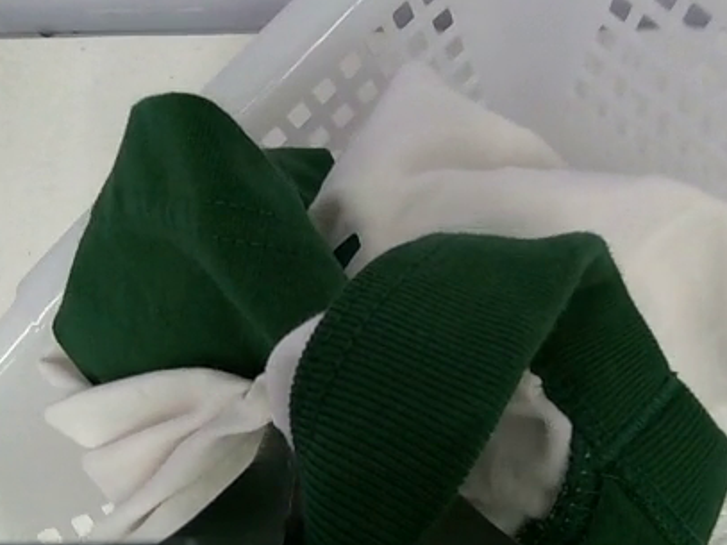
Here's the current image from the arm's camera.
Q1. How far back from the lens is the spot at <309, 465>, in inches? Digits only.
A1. 3.4

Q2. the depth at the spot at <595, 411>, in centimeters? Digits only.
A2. 11.1

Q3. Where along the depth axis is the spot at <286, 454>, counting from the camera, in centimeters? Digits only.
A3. 10.9

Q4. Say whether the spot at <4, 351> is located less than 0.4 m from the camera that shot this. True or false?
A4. True

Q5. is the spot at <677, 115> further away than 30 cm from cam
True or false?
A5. False

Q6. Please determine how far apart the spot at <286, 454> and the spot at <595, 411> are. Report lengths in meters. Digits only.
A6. 0.050

